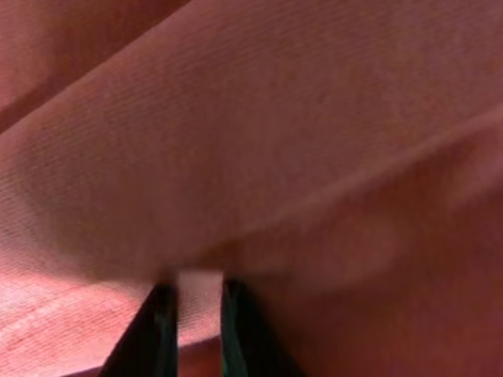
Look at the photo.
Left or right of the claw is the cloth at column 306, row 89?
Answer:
right
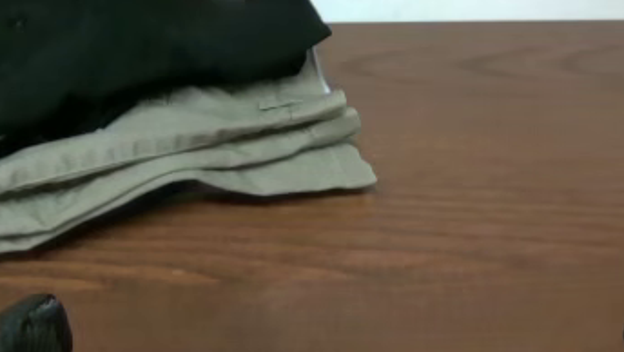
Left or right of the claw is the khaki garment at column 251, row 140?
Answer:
left
